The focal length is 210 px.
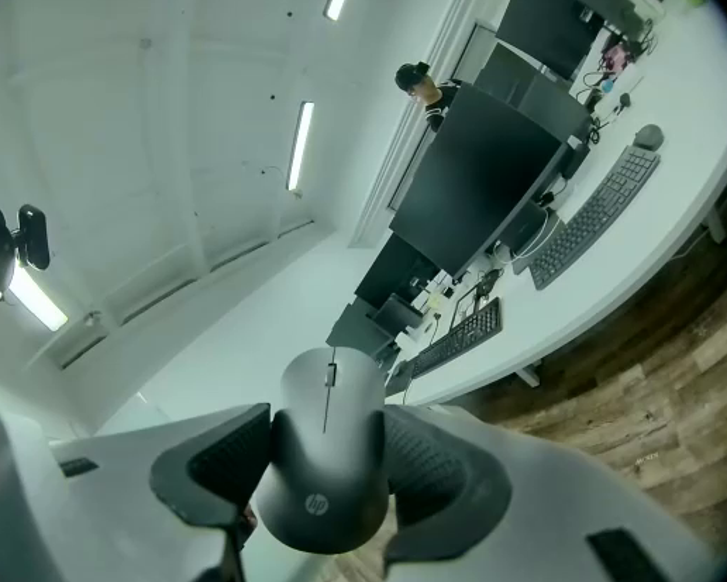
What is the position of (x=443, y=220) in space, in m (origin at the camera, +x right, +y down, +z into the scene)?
(0.268, -0.233, 0.685)

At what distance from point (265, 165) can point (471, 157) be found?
319.1 cm

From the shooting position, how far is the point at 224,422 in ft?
0.21

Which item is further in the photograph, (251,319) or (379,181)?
(379,181)

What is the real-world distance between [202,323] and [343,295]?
201.6 cm

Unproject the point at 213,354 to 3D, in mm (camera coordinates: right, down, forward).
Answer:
(-1660, 719, 1963)

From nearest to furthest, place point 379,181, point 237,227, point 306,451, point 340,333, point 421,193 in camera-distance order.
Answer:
point 306,451 → point 421,193 → point 340,333 → point 237,227 → point 379,181

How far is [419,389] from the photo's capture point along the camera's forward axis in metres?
0.75

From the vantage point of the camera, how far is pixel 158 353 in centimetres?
168.6

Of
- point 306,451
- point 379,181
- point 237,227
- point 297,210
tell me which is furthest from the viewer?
point 297,210

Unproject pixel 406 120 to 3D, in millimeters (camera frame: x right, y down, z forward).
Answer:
(711, -2517, 2700)

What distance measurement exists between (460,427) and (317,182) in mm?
4603

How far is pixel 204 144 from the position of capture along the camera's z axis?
5.680ft

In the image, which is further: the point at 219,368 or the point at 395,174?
the point at 395,174

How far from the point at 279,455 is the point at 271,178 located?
147.21 inches

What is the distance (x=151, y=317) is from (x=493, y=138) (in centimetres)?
342.0

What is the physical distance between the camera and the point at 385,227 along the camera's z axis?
14.066ft

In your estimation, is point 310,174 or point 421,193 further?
point 310,174

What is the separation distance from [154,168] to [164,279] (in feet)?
5.10

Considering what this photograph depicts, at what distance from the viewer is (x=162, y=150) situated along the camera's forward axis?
1.31 meters

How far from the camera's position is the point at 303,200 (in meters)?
4.04

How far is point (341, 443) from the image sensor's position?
0.09 meters

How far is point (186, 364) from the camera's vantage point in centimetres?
176.0
